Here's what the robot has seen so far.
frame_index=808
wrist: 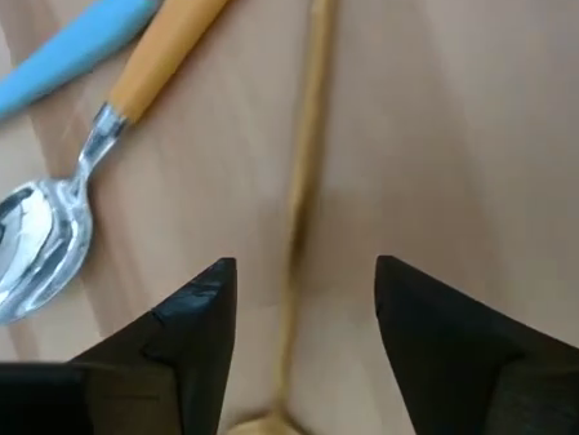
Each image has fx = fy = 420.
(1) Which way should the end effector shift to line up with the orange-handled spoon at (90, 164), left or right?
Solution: left
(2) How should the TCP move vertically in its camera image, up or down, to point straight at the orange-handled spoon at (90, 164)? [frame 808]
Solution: up
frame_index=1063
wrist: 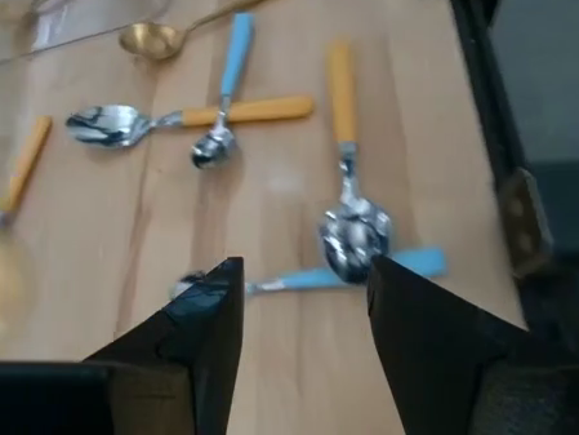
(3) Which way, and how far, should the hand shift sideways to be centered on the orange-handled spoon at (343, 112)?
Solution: 4.4 centimeters right
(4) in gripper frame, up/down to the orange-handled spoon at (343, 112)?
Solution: 1.9 centimeters up
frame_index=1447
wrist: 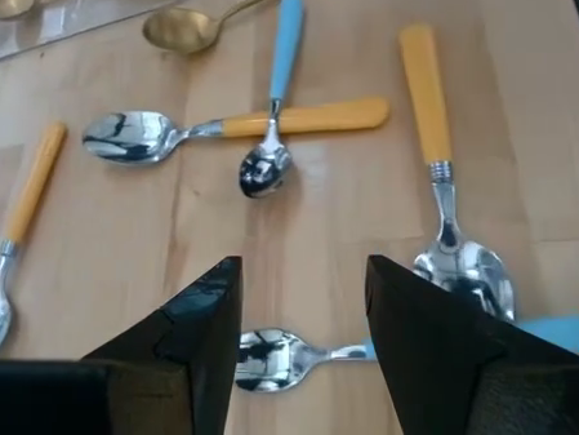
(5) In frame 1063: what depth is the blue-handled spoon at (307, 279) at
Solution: 23.8 centimeters
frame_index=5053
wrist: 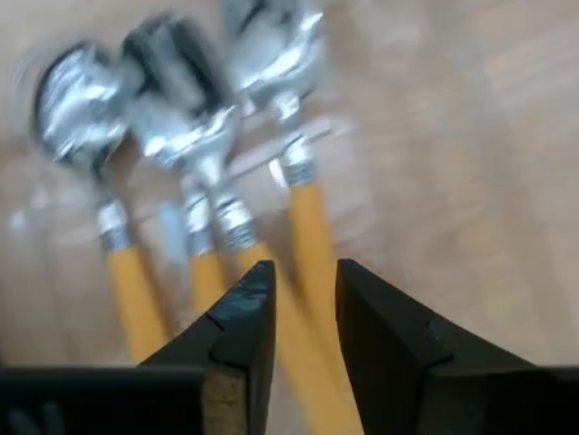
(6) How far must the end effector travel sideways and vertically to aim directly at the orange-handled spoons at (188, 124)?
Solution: 4.2 centimeters left; 2.7 centimeters up
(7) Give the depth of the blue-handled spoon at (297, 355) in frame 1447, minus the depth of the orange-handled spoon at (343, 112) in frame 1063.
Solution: -8.6 centimeters
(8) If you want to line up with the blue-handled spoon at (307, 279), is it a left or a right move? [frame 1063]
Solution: right
